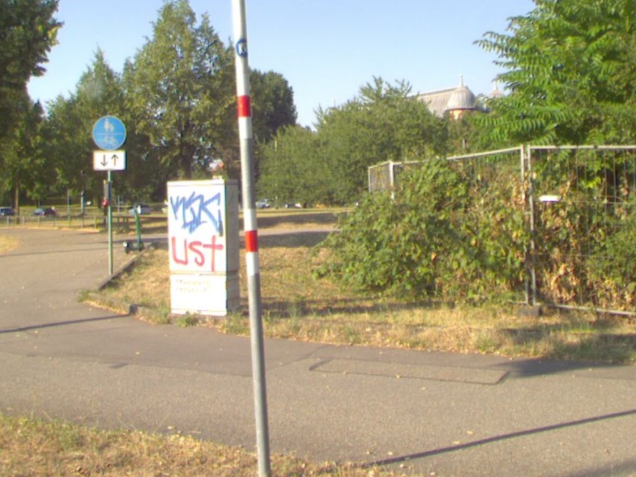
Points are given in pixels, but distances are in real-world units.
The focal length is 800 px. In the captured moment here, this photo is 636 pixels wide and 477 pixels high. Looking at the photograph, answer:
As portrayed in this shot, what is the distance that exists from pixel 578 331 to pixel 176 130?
23.2m

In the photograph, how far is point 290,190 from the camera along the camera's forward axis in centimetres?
7940

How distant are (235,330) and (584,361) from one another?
135 inches

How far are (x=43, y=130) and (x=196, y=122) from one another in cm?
2320

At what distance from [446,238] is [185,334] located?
13.3 feet

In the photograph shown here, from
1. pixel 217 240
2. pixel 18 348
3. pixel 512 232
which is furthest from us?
pixel 512 232

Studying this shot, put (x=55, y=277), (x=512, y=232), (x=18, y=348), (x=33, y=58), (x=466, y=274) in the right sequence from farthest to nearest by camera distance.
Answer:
(x=33, y=58) > (x=55, y=277) > (x=466, y=274) > (x=512, y=232) > (x=18, y=348)

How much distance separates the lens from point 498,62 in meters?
12.6

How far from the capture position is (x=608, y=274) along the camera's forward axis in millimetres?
9386

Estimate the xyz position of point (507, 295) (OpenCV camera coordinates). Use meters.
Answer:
(2.22, 0.64, 9.58)

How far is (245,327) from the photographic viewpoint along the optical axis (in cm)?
828

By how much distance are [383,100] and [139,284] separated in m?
51.6

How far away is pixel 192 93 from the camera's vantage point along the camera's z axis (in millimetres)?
32635

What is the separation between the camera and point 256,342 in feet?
25.4

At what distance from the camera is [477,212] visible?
10.6 m

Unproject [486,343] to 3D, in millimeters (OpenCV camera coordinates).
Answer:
(1488, 897, 7205)

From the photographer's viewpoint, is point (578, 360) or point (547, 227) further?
point (547, 227)

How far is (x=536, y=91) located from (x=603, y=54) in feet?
3.11

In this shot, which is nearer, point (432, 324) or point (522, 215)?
point (432, 324)

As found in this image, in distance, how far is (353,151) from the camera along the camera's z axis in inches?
2429

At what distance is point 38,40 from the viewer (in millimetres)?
17680

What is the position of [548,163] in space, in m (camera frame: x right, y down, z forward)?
(2.92, -0.92, 10.31)
